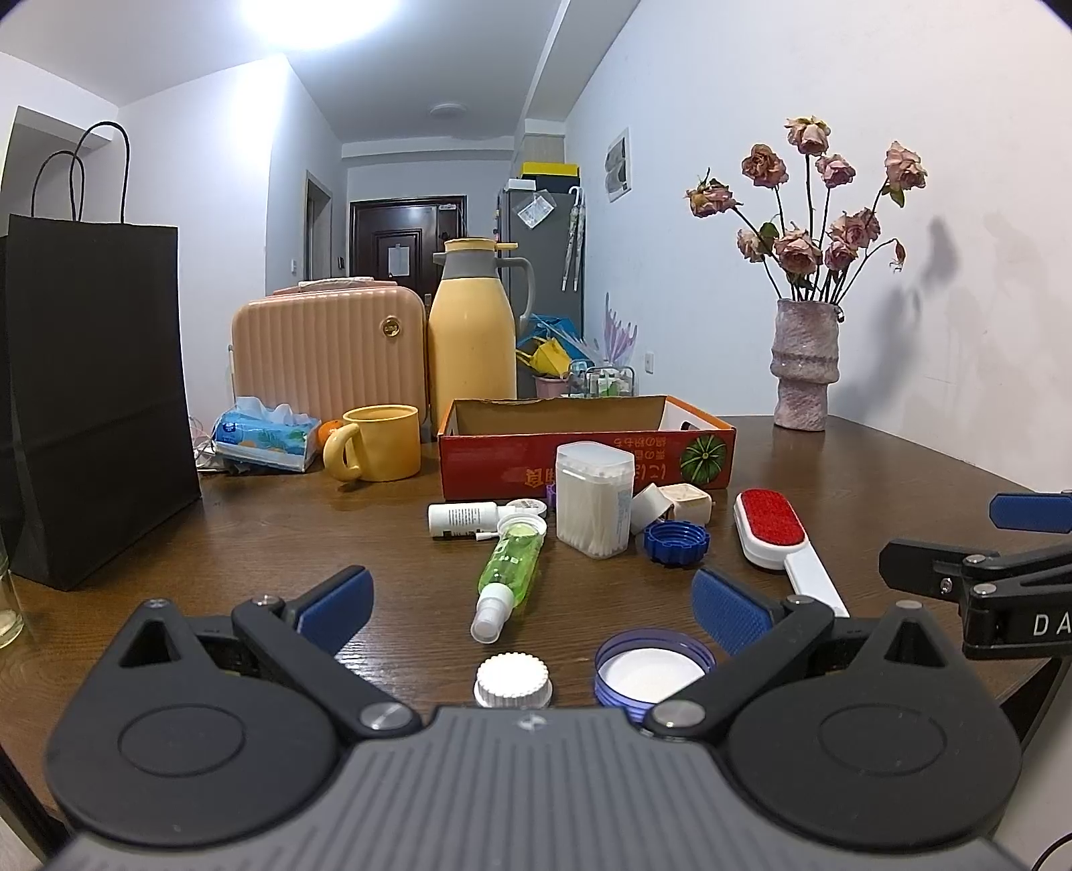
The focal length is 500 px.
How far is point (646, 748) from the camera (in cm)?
5.3
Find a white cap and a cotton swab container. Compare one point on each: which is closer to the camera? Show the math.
White cap: at (508, 679), depth ≈ 23.6 cm
Cotton swab container: at (593, 476), depth ≈ 37.9 cm
Compare the depths: 23.6 < 37.9
Closer to the camera: white cap
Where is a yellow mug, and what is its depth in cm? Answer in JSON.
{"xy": [377, 439], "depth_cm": 56.1}
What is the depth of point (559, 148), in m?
3.50
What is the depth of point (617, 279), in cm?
255.2
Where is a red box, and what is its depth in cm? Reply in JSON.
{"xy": [496, 445], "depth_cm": 50.2}
